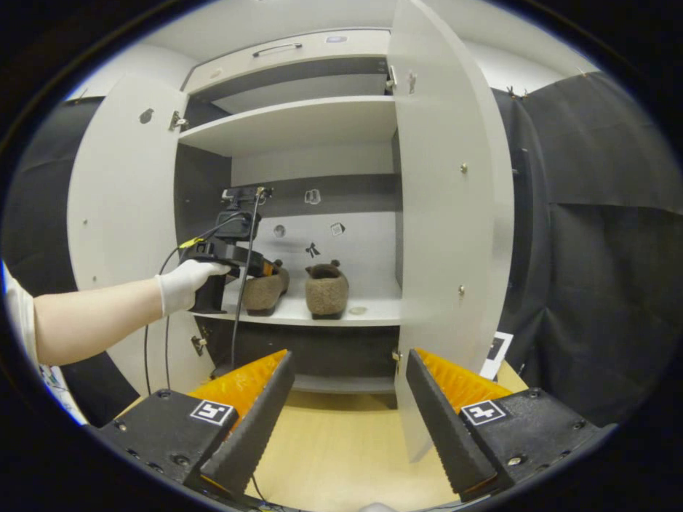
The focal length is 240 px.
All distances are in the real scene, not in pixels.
A straight line from the spot at pixel (x=383, y=233) to the spot at pixel (x=401, y=433) would be 0.599 m long.
The range from the camera to the spot at pixel (x=311, y=183) is 0.631 m.
The camera sees the spot at pixel (x=155, y=227) at a depth of 0.337 m.
